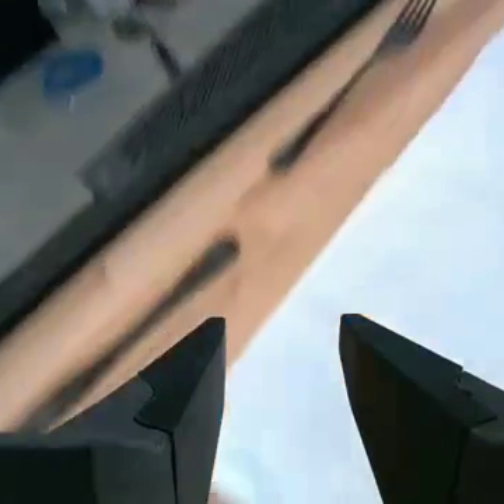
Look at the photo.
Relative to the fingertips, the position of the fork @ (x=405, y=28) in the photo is higher.
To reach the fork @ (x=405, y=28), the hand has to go right.
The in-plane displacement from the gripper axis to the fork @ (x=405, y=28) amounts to 13 cm right and 11 cm up.
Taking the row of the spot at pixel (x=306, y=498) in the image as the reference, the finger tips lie above it.
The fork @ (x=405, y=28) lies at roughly 38 cm from the camera.
